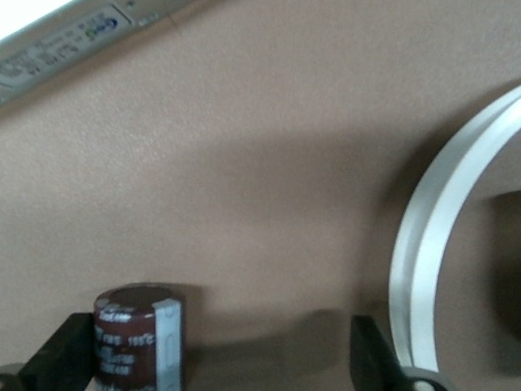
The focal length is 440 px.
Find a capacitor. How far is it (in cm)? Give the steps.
Location: (140, 373)
Edges: (96, 363), (183, 362)
Span in the image = sqrt((183 - 96)**2 + (363 - 362)**2) = 87 px
Actual span ~ 2.7 cm
Depth = focal length * actual span / span in the image = 440 * 2.7 / 87 = 13.7 cm
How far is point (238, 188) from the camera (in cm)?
15.8
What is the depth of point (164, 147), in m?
0.159
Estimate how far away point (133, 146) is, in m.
0.159
